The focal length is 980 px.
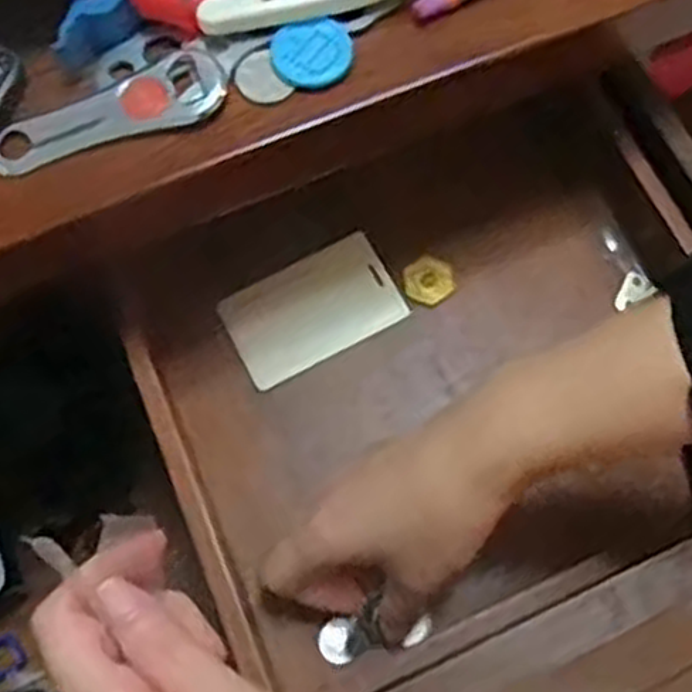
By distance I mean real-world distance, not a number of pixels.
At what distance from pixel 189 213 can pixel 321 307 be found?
0.08 metres

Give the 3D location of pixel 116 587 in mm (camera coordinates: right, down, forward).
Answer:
(-69, 72, 306)

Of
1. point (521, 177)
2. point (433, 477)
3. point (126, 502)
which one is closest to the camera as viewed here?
point (433, 477)

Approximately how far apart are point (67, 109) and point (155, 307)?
13.3cm

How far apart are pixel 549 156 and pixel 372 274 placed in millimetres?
109

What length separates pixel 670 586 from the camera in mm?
354

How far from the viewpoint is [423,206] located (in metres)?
0.51

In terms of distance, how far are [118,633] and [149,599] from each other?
0.53 inches

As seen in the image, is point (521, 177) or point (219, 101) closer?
point (219, 101)

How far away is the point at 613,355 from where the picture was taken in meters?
0.32

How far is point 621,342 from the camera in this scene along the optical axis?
0.31 metres

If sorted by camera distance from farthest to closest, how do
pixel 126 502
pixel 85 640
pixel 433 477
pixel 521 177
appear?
pixel 126 502 > pixel 521 177 > pixel 433 477 > pixel 85 640

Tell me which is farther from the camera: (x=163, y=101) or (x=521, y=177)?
(x=521, y=177)

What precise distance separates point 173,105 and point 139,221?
11.4 cm

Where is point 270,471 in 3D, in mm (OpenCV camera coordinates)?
(-36, 59, 476)

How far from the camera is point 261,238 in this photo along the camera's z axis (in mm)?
498

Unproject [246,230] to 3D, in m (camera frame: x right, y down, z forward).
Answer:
(-0.051, -0.059, 0.495)

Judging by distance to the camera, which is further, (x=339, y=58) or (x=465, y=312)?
(x=465, y=312)

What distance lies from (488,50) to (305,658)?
0.27 metres

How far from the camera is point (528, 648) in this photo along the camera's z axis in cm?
35.9

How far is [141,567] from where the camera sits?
1.014ft

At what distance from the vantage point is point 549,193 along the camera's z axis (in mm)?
493

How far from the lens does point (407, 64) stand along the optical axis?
0.38m
